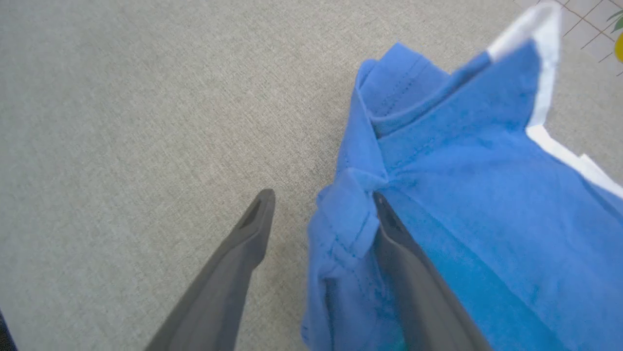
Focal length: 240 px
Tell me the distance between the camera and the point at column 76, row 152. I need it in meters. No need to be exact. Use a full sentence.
The estimated depth of the point at column 76, row 152 from the camera is 0.15 m.
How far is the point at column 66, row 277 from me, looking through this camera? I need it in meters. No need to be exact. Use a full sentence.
The camera depth at the point at column 66, row 277 is 0.13 m.
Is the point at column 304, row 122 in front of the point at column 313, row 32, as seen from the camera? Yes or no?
Yes
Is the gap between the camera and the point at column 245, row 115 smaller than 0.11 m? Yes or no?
No
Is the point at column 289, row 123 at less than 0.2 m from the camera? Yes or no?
Yes
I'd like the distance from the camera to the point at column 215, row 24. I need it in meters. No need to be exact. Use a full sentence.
Along the camera's viewing axis, the point at column 215, row 24 is 0.18 m out.
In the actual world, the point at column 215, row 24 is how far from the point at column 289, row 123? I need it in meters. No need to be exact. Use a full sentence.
As the crow flies, the point at column 215, row 24 to the point at column 289, row 123 is 0.10 m.
